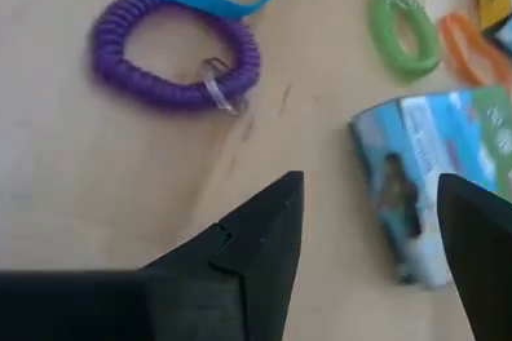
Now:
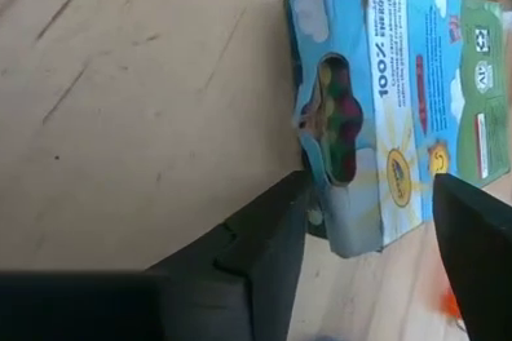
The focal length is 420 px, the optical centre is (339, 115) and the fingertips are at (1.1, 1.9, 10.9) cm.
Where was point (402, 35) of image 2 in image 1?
[432, 129]
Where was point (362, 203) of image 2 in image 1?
[431, 247]
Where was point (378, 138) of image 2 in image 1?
[431, 202]
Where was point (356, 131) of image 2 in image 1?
[415, 200]
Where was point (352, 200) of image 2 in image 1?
[424, 246]
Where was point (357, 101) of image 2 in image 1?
[412, 180]
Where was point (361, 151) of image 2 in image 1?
[422, 213]
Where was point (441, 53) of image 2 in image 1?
[464, 134]
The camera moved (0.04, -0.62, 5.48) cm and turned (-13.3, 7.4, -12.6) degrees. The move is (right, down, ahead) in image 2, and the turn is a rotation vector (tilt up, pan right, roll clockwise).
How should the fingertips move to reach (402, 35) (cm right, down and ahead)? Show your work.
In image 1: (432, 129)
Lens distortion: small
Without the rotation = (432, 129) rotated by (13.3, -7.4, 12.6) degrees = (383, 46)
Shift in x = 383 - 402 = -19 px
Pixels from centre = 383 - 339 = 44 px
Depth = (focal length * move right - pixels from centre * move ahead) / shift = (420 * 0.04 - 44 * 5.48) / (-19) = (16.8 - 241.12) / (-19) = -224.32 / (-19) = 11.8 cm
Right of the camera = (x - centre x) * depth / focal length = (402 - 339) * 11.8 / 420 = 1.8 cm
Down from the camera = (y - centre y) * depth / focal length = (35 - 115) * 11.8 / 420 = -2.2 cm
Offset = (right, down, depth) - fingertips = (1.8, -2.2, 11.8) - (1.1, 1.9, 10.9) = (0.7, -4.1, 0.9) cm
If I closed now, would that point be between the fingertips? no
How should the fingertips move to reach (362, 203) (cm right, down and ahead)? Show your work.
In image 1: (431, 247)
Lens distortion: small
Without the rotation = (431, 247) rotated by (13.3, -7.4, 12.6) degrees = (354, 155)
Shift in y = 155 - 203 = -48 px
Pixels from centre = 155 - 115 = 40 px
Depth = (focal length * move down - pixels from centre * move ahead) / shift = (420 * (-0.62) - 40 * 5.48) / (-48) = (-260.4 - 219.2) / (-48) = -479.6 / (-48) = 10.0 cm
Right of the camera = (x - centre x) * depth / focal length = (362 - 339) * 10.0 / 420 = 0.5 cm
Down from the camera = (y - centre y) * depth / focal length = (203 - 115) * 10.0 / 420 = 2.1 cm
Offset = (right, down, depth) - fingertips = (0.5, 2.1, 10.0) - (1.1, 1.9, 10.9) = (-0.6, 0.2, -0.9) cm
If I closed now, would that point be between the fingertips? yes
